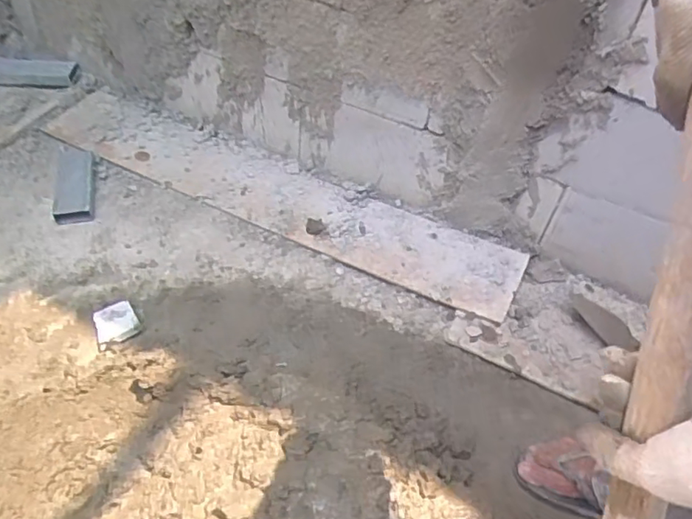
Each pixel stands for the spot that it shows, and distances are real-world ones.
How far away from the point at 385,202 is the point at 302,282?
0.282 metres

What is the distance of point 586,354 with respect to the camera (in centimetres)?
110.2

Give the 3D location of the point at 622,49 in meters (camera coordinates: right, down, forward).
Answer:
(0.435, -0.332, 0.913)

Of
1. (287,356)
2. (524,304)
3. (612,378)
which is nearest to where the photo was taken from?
(612,378)

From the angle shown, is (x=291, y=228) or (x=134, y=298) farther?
(x=291, y=228)

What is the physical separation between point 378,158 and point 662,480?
38.69 inches

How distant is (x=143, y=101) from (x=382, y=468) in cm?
106.7

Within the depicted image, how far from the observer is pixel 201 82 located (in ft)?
4.390

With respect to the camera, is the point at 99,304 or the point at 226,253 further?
the point at 226,253

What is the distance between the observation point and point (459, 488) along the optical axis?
83.1cm

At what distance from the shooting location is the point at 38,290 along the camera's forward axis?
1.109 m

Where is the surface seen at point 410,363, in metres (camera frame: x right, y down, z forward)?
(0.120, 0.195, 1.082)

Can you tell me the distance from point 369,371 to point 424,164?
45.8cm

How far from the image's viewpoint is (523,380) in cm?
107.1

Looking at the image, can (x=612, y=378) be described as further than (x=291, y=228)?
No

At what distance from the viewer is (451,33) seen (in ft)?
3.337

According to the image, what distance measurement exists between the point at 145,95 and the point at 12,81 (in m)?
0.337

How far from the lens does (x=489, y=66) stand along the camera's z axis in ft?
3.326

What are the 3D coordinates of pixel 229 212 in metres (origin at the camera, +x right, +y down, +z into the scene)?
(-0.254, -0.102, 1.266)

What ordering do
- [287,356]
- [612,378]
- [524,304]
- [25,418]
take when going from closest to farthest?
[612,378], [25,418], [287,356], [524,304]

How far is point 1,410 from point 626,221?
113.5cm

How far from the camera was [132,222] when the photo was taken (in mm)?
1235

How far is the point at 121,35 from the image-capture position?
1.345 meters
